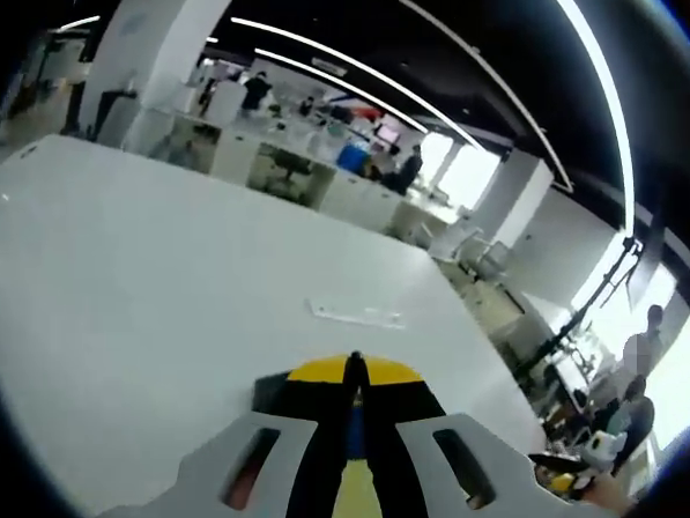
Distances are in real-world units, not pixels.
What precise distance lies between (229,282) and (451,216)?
3.642m

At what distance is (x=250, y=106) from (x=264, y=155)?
145.2 centimetres

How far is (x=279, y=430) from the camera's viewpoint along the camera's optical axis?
54mm

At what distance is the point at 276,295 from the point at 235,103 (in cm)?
211.0

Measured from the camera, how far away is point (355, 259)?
0.877 metres

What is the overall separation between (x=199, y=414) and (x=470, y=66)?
394.8 centimetres

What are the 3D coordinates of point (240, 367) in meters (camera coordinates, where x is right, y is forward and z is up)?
(-0.179, 0.364, -0.185)

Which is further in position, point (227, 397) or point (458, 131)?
point (458, 131)

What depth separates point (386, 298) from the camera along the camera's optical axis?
75.9cm

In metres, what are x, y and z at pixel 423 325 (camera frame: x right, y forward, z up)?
(0.245, 0.725, -0.210)

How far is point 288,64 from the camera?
15.263 ft

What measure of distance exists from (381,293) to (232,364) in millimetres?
525

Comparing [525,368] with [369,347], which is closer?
[369,347]

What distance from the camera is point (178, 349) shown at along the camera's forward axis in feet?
1.054

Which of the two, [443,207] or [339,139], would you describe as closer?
[339,139]

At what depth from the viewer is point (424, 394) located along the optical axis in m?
0.072

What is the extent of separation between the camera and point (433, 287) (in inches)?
39.37

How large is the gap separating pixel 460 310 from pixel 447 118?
556.0 cm

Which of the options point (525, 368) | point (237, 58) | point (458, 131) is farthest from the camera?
point (458, 131)

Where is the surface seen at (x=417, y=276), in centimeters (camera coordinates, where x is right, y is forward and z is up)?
(30.8, 100.7, -7.7)

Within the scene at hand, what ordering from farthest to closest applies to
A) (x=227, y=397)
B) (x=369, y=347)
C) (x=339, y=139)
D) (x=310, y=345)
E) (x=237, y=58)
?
(x=237, y=58) > (x=339, y=139) > (x=369, y=347) > (x=310, y=345) > (x=227, y=397)

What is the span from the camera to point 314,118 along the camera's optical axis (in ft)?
18.796

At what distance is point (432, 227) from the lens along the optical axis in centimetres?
299.0
